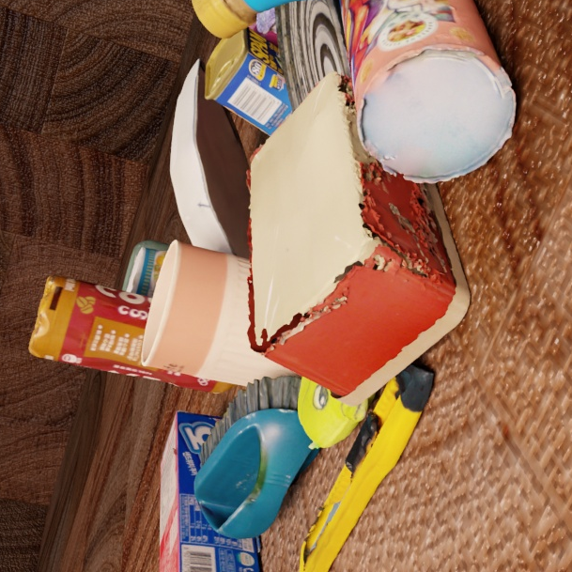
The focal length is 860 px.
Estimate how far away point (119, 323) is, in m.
0.584
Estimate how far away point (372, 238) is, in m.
0.392
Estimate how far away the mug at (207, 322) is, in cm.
57.3
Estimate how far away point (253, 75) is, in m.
0.721
